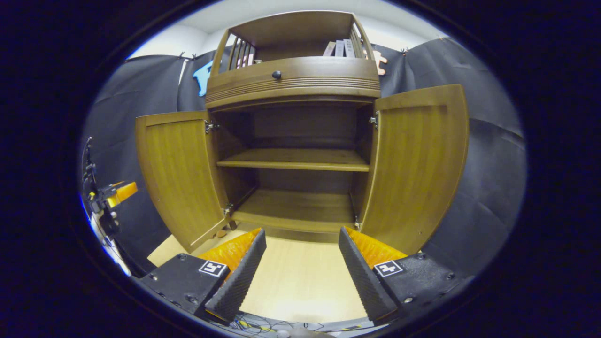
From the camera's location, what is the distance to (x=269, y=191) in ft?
2.64

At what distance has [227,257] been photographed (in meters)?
0.09

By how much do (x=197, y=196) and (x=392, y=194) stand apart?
1.814ft

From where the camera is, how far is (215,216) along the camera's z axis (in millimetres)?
476

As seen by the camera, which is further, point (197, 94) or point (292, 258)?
point (197, 94)

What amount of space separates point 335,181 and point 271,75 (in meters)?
0.62

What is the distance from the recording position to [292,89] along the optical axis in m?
0.35

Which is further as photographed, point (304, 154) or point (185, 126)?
point (304, 154)

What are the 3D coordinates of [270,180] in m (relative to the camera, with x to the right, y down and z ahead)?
(-0.170, 0.050, 0.817)

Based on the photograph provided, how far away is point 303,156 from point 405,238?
17.29 inches

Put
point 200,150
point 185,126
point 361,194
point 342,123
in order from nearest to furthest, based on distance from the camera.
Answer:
1. point 185,126
2. point 200,150
3. point 361,194
4. point 342,123

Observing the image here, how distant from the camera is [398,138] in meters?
0.25

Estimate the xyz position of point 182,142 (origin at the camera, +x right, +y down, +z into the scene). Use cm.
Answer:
(-34.1, -9.8, 32.3)

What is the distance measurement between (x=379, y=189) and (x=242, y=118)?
0.63 meters

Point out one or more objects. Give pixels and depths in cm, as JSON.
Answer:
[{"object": "tabletop", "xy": [300, 281], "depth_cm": 37.0}, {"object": "cabinet", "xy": [294, 87], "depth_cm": 34.4}]

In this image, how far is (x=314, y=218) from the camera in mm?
588

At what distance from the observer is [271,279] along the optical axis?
374mm

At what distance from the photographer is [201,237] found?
1.272ft
